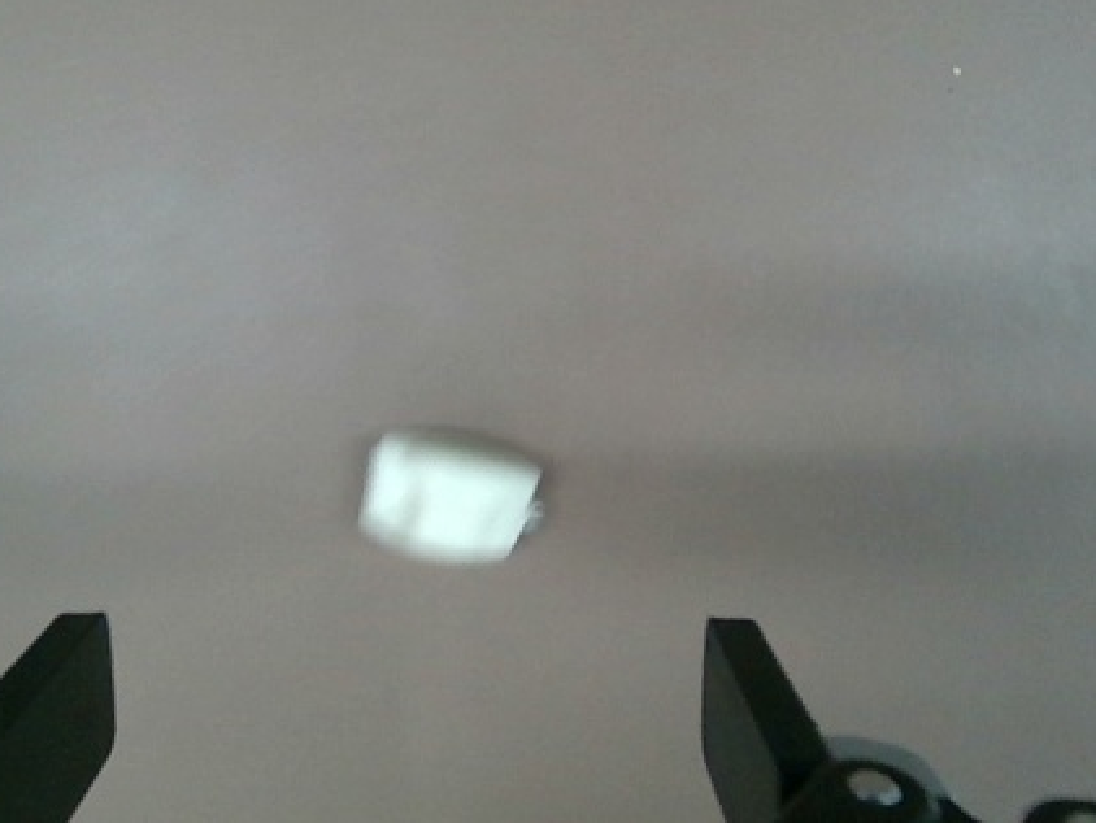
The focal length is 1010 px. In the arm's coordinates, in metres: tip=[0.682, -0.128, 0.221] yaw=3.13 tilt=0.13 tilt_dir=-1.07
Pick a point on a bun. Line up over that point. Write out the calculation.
Bun: at (450, 497)
Where the gripper would land: (480, 477)
Gap right in the picture: about -0.012 m
Gap up in the picture: about -0.007 m
Picture right, in the arm's axes = (cos(yaw), sin(yaw)) = (cos(3.13), sin(3.13)) = (-1.000, 0.012)
Picture up, in the arm's axes = (-sin(yaw), cos(yaw)) = (-0.012, -1.000)
Move = gap right * picture right + gap up * picture up = -0.012 * (-1.000, 0.012) + (-0.007) * (-0.012, -1.000) = (0.012, 0.007) m
Goal = tip + move = (0.682, -0.128) + (0.012, 0.007) = (0.694, -0.121) m
Distance to move = sqrt(0.012^2 + 0.007^2) = 0.014 m
Lined up already (within 0.02 m)? 0.014 < 0.02, so yes
